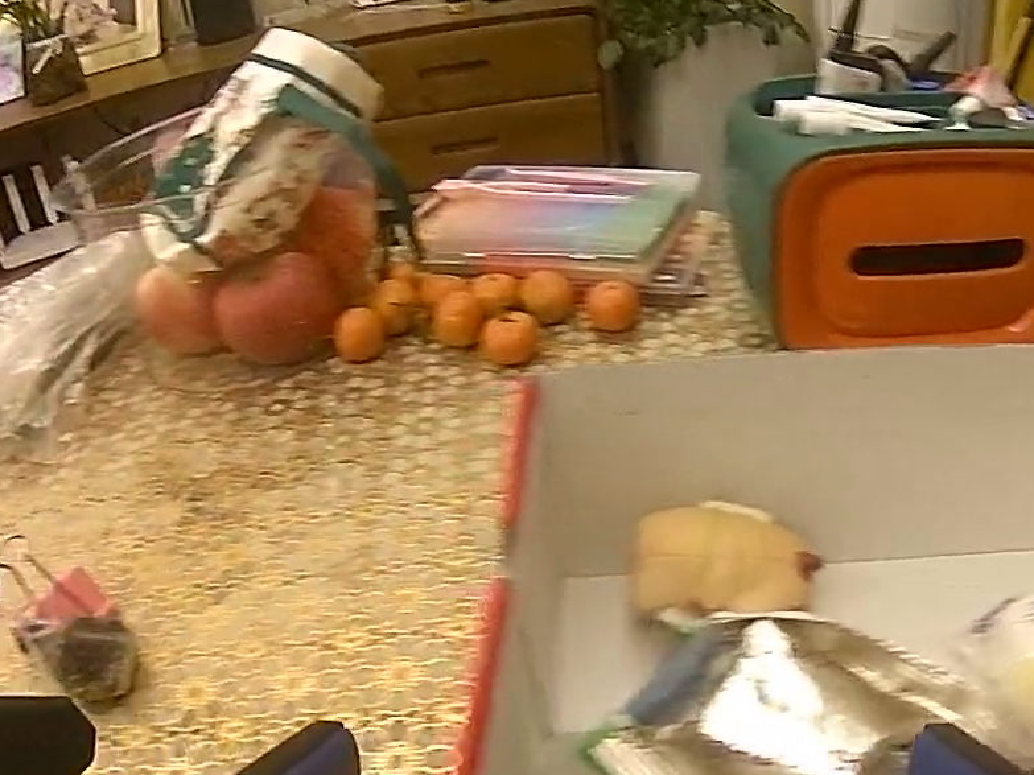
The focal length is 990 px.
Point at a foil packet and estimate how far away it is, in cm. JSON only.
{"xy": [773, 733], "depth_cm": 28.2}
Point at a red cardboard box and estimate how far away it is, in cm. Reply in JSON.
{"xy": [948, 482], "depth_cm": 40.6}
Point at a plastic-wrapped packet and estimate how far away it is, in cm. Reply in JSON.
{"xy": [16, 358], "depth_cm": 55.0}
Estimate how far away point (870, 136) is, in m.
0.451
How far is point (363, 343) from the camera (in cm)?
60.4
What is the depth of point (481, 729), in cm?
25.1
